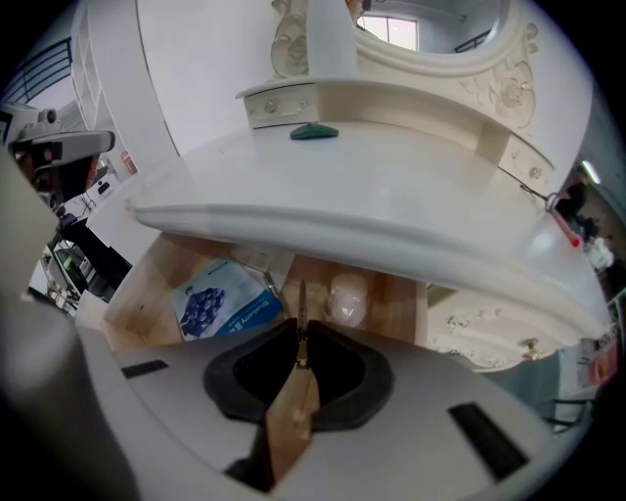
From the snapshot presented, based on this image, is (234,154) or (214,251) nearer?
(234,154)

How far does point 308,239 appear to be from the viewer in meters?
0.059

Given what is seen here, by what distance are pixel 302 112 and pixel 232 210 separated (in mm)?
301

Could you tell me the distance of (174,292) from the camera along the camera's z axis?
0.180m

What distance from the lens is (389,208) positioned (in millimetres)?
62

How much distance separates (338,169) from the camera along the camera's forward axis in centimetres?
8.8

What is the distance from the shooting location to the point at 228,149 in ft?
0.553

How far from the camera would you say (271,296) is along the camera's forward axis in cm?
17.5

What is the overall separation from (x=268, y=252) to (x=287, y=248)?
15.9 centimetres

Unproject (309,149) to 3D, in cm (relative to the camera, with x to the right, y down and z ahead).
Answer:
(0.1, -9.2, 12.0)

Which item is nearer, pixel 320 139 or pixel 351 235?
pixel 351 235

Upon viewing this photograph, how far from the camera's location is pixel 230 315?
0.154 metres

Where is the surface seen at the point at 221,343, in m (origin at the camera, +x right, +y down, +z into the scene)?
(-0.043, 0.047, 0.060)

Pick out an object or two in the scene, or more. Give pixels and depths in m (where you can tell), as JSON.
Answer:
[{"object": "open drawer", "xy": [132, 298]}, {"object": "blue packet", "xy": [223, 306], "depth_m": 0.162}, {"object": "thin brownish stick", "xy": [301, 298]}]

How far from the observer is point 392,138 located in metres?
0.150

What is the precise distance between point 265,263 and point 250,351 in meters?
0.150

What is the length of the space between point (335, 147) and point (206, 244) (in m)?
0.255

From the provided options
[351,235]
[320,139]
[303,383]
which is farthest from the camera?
[320,139]
